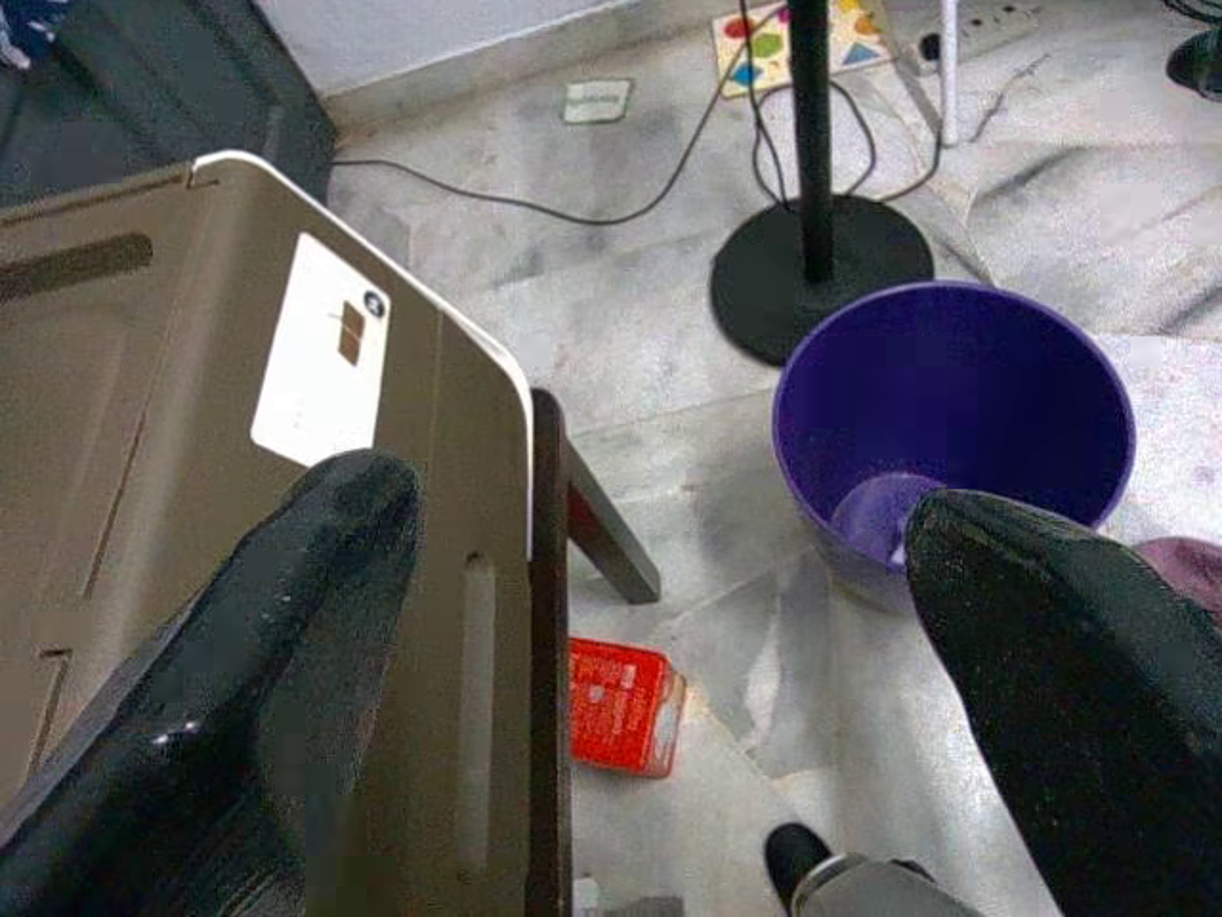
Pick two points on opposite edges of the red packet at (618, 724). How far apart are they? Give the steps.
Real span ≈ 11.5 cm
Opposite edges: (611, 769), (631, 646)
Span in the image = √((631 - 611)² + (769 - 646)²) = 125 px
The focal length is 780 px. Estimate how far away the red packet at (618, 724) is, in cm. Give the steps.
Distance = focal length × real span / span in the image = 780 × 11.5 / 125 = 71.8 cm
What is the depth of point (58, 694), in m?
0.216
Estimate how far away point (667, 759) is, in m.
0.794
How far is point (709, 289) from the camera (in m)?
1.046
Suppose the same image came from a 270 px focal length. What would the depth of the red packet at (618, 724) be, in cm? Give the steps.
Distance = focal length × real span / span in the image = 270 × 11.5 / 125 = 24.8 cm
